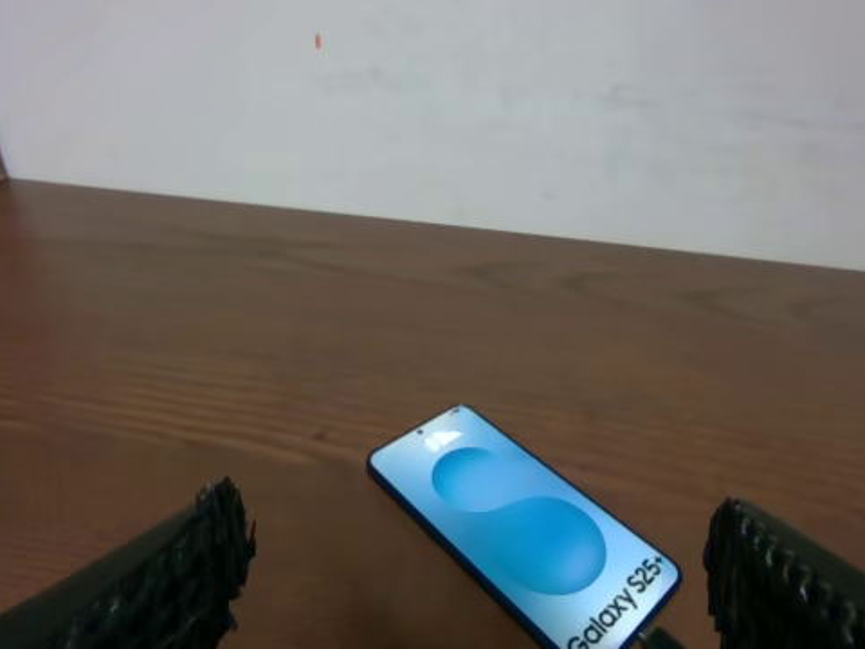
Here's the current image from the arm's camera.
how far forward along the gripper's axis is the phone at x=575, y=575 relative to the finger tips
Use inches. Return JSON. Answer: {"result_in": 5}
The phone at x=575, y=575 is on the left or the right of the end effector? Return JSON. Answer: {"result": "right"}
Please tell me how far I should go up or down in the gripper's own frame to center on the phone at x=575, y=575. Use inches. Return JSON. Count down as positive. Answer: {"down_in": 6}
